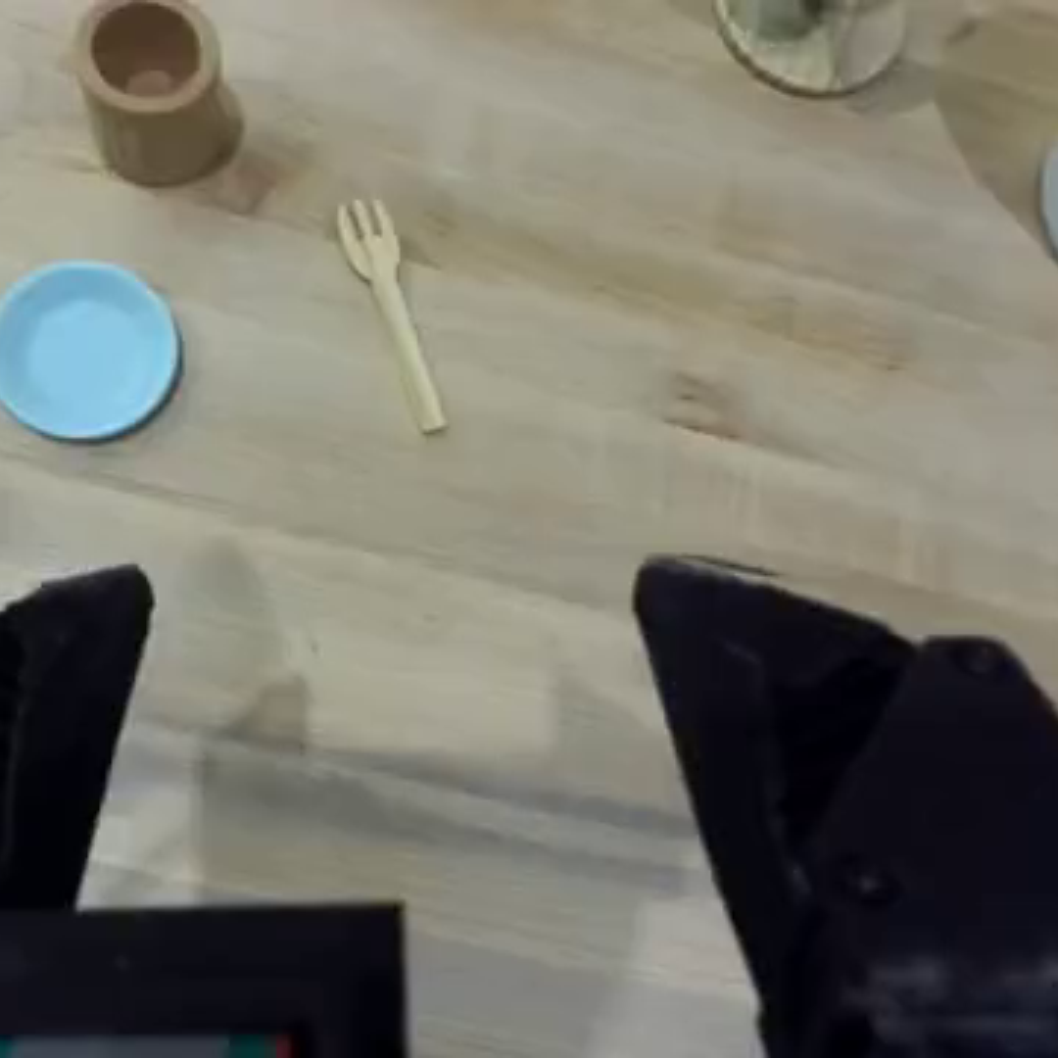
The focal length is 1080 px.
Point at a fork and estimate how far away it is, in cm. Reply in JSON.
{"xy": [365, 233], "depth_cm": 48.4}
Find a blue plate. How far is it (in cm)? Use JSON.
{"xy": [80, 336], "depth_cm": 45.8}
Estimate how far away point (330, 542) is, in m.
0.457
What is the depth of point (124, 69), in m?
0.453
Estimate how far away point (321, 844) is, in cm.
43.1
